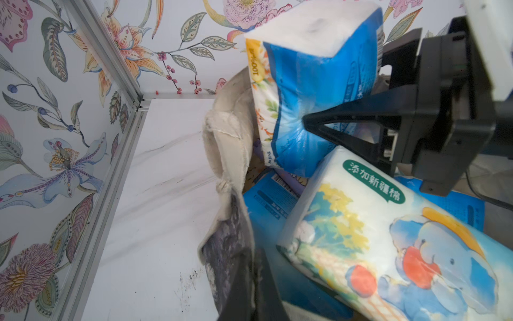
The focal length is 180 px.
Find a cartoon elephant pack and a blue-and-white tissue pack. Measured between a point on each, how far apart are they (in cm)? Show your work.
Cartoon elephant pack: pixel (447, 283), depth ≈ 10.0 cm
Blue-and-white tissue pack: pixel (314, 51), depth ≈ 10.7 cm
Gap across the image ≈ 14.5 cm
Depth gap = 10.7 − 10.0 = 0.7 cm
Straight-line distance = √(gap across the image² + depth gap²) = √(14.5² + 0.7²) = 14.5 cm
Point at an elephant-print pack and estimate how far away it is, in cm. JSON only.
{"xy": [405, 263], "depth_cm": 10.3}
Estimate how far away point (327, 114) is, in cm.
13.8
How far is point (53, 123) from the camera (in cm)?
34.0
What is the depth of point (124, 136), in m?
0.525
